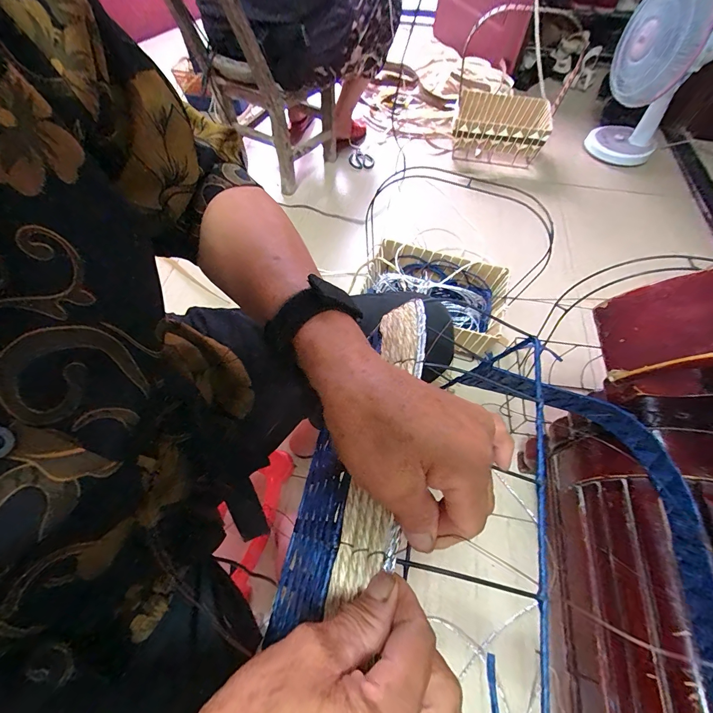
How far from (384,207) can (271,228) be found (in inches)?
47.69

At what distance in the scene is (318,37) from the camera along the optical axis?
93.8cm

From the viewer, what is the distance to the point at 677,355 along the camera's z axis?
13.89 inches

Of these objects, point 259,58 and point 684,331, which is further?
point 259,58

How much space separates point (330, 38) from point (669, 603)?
1.407m

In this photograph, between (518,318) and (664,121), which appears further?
(664,121)

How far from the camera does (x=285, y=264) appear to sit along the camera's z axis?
23.1 cm

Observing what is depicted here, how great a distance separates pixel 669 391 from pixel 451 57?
6.734 feet

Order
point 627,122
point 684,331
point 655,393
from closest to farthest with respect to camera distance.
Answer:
point 684,331
point 655,393
point 627,122

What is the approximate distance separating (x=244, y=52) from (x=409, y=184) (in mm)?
636

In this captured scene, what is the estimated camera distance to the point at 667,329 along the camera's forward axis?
1.225ft

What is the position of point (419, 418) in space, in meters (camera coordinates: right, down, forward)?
(0.030, 0.029, 0.165)

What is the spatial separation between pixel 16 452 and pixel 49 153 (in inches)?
4.89

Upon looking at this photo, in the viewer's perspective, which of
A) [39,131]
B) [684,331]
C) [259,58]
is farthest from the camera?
[259,58]

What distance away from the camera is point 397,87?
4.946ft

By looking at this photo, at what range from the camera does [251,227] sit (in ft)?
0.812

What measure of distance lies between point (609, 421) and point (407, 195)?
1.093 metres

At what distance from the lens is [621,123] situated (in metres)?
1.489

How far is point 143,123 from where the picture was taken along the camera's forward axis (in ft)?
0.666

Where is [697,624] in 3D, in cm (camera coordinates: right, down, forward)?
(37.5, 29.5, 38.7)

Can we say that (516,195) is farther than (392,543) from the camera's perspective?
Yes

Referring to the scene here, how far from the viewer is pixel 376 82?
5.169 ft

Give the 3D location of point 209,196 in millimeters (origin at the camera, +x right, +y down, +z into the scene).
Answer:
(-106, -116, 254)
